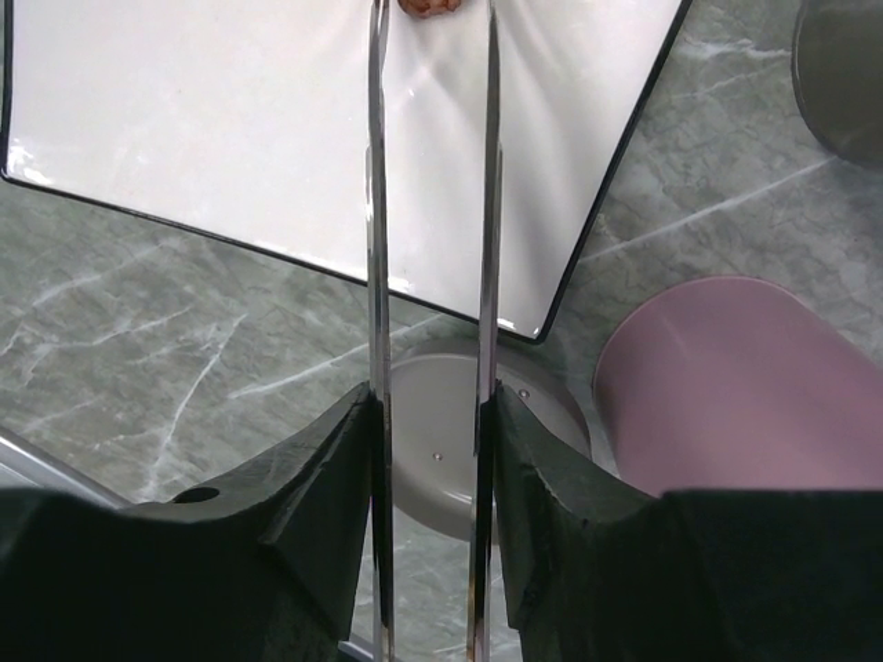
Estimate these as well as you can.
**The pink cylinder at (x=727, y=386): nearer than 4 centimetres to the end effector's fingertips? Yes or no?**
no

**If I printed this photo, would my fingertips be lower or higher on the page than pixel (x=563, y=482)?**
The fingertips are higher in the photo.

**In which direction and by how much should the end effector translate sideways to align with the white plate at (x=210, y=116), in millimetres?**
About 84 millimetres to the left, I think.

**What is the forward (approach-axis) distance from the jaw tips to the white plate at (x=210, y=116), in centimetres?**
I'd say 10.5 centimetres.

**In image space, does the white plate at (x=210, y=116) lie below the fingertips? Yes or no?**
No.

